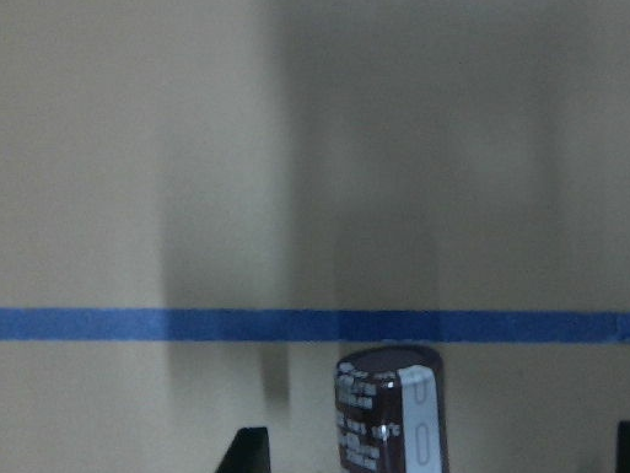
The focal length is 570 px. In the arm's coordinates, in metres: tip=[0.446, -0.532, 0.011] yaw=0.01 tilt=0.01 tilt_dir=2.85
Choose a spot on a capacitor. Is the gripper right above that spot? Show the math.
Capacitor: at (388, 387)
Where the gripper would land: (437, 436)
Offset right in the picture ≈ -0.014 m
Offset up in the picture ≈ 0.021 m
Picture right, in the arm's axes = (cos(yaw), sin(yaw)) = (cos(0.01), sin(0.01)) = (1.000, 0.010)
Picture up, in the arm's axes = (-sin(yaw), cos(yaw)) = (-0.010, 1.000)
Move = offset right · picture right + offset up · picture up = -0.014 · (1.000, 0.010) + 0.021 · (-0.010, 1.000) = (-0.014, 0.021) m
Goal = tip + move = (0.446, -0.532) + (-0.014, 0.021) = (0.432, -0.511) m
Length of the move = √((-0.014)² + 0.021²) = 0.025 m
Lined up (within 0.02 m)? 0.025 ≥ 0.02, so no
